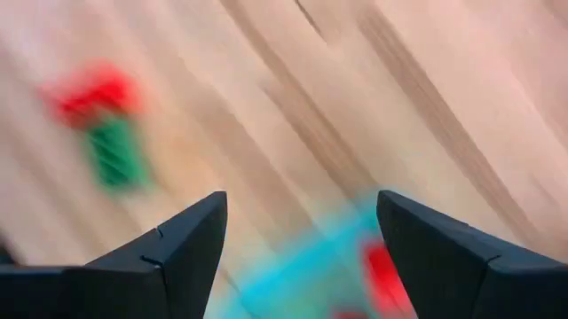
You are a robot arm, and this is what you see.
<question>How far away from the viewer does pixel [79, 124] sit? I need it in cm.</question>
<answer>25.9</answer>
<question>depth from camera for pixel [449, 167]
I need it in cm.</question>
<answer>21.2</answer>
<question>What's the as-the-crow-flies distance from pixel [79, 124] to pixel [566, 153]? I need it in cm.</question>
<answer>38.7</answer>
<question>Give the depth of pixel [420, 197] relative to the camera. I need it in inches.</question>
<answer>8.6</answer>
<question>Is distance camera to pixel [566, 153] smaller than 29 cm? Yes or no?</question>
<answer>Yes.</answer>
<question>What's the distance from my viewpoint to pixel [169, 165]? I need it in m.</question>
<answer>0.251</answer>
